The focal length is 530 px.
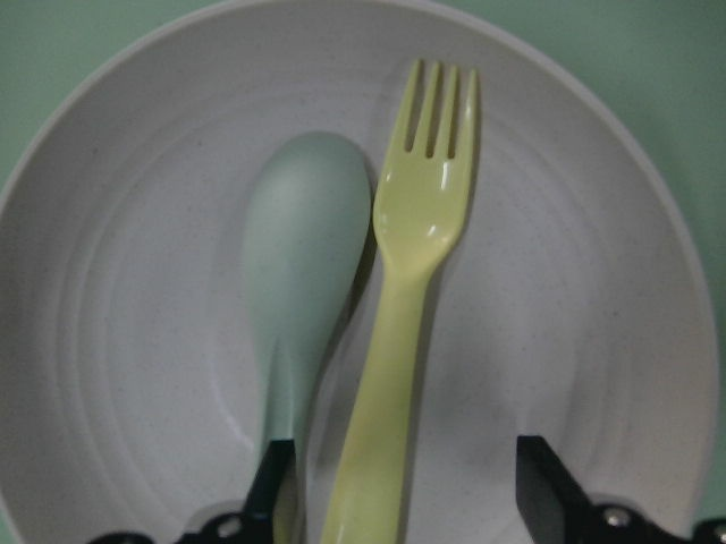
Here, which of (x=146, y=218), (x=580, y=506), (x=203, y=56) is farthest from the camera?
(x=146, y=218)

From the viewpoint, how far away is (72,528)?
0.548 ft

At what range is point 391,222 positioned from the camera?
14.6 cm

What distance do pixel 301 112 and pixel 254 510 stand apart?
4.08 inches

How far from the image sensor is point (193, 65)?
13.8 cm

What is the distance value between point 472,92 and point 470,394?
8.4 centimetres

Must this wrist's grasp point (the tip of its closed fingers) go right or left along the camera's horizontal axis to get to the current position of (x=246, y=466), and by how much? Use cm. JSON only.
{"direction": "left", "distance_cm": 4.9}

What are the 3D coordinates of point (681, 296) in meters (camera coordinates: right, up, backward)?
(0.077, -0.006, -0.129)

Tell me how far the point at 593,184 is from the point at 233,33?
0.100m

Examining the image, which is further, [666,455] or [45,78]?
[45,78]

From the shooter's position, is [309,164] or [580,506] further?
[309,164]

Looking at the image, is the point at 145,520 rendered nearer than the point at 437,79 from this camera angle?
No

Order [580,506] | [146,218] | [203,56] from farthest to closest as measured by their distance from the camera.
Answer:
[146,218] > [203,56] > [580,506]

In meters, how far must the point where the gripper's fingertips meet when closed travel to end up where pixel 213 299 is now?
0.077

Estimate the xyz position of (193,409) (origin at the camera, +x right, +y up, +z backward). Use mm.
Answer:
(-54, -43, -166)

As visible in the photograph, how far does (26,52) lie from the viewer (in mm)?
168

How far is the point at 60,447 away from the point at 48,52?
0.125 meters

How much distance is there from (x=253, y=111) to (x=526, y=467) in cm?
12.4

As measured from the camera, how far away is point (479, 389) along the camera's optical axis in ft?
0.500

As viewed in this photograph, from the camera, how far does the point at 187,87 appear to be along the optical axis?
0.142 m

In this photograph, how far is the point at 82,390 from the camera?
0.544 feet

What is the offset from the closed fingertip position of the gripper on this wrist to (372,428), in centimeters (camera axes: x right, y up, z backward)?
(-1.0, 1.4, 1.3)

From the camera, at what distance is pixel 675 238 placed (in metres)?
0.126

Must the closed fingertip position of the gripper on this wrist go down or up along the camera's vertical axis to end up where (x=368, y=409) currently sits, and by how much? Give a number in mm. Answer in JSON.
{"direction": "up", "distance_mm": 20}

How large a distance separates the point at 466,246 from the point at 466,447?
0.059 meters

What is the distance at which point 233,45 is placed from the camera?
0.136 metres

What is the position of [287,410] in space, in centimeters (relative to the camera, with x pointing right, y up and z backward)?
(-2.3, -4.0, -15.4)
